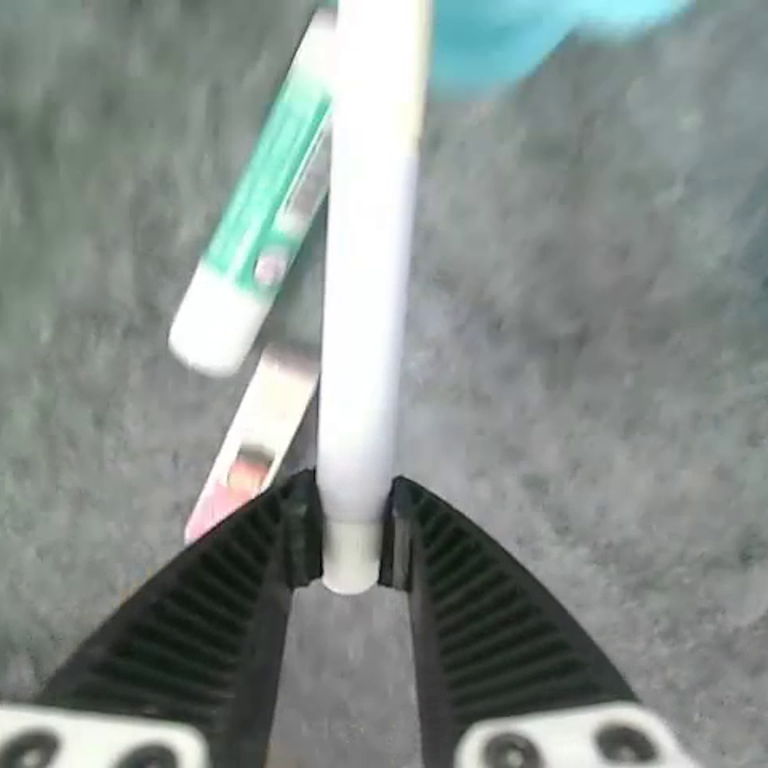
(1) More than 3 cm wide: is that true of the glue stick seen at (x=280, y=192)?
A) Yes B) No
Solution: B
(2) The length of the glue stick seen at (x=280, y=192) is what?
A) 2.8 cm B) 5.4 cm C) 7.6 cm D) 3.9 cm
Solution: C
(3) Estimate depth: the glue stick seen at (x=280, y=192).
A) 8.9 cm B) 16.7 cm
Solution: B
